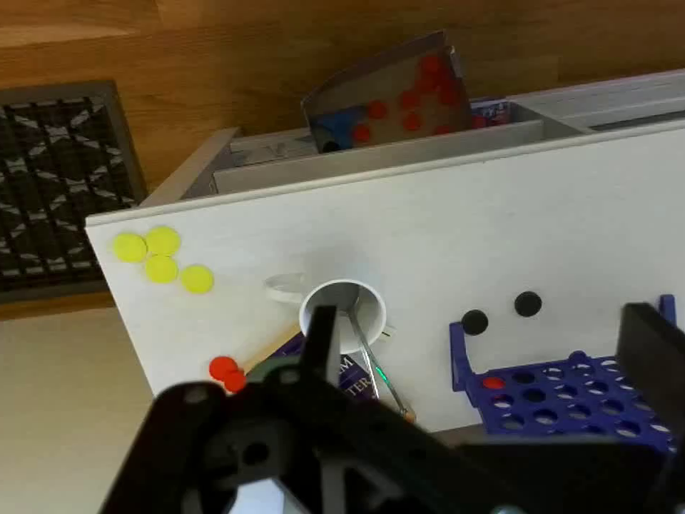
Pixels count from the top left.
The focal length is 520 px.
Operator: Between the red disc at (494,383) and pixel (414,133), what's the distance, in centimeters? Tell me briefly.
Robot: From the red disc at (494,383) to pixel (414,133) it is 53.1 cm.
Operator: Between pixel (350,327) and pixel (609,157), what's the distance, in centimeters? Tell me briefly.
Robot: From pixel (350,327) to pixel (609,157) it is 32.6 cm.
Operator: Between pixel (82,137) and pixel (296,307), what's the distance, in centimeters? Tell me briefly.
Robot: From pixel (82,137) to pixel (296,307) it is 83.4 cm.
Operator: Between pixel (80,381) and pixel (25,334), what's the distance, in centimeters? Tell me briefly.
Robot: From pixel (80,381) to pixel (25,334) it is 29.9 cm.
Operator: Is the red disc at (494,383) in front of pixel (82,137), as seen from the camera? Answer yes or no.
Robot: yes
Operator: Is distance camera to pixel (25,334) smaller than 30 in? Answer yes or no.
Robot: no
